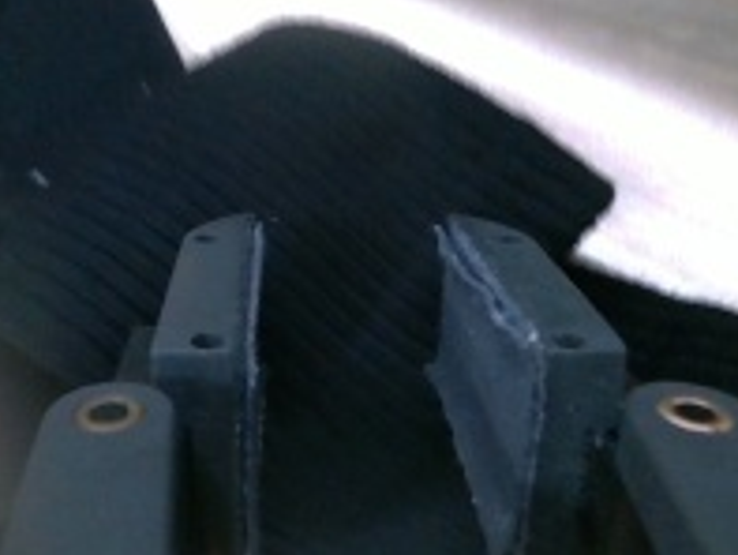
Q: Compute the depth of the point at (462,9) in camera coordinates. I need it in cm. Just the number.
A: 17
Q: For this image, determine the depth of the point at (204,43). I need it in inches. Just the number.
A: 8
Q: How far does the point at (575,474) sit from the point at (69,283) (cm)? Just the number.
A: 8
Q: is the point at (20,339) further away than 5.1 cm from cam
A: yes
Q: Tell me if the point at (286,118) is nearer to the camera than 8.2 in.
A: yes
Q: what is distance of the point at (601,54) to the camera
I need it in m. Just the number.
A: 0.15
